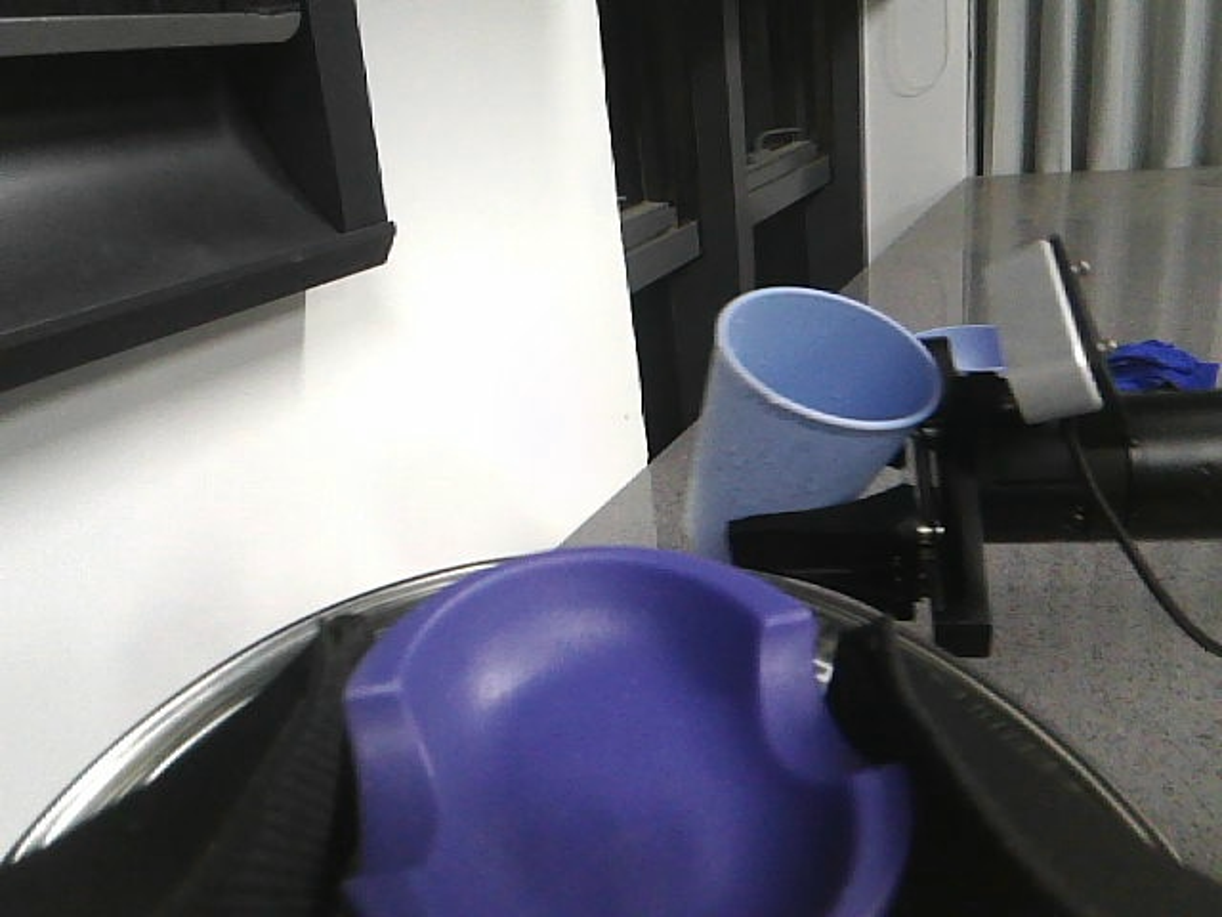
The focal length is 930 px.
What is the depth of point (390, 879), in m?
0.08
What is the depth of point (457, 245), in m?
0.65
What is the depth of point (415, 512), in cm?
64.9
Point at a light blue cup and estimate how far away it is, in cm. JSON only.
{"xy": [821, 386], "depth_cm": 39.8}
